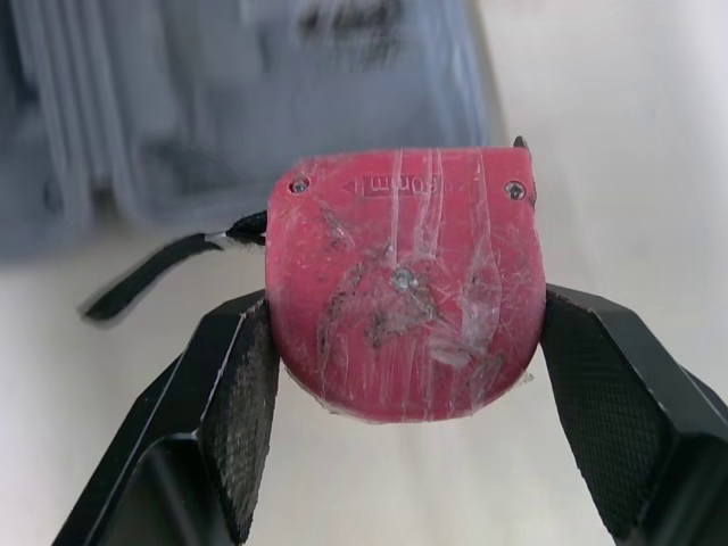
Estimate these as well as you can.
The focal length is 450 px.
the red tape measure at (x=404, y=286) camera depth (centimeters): 8.6
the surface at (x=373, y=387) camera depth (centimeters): 8.4
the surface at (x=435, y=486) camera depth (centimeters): 13.3
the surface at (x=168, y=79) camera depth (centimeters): 13.8
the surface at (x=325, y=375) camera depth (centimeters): 8.5
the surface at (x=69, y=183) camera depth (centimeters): 13.4
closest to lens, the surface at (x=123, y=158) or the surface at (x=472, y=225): surface at (x=472, y=225)
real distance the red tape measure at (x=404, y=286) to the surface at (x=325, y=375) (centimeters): 2.3
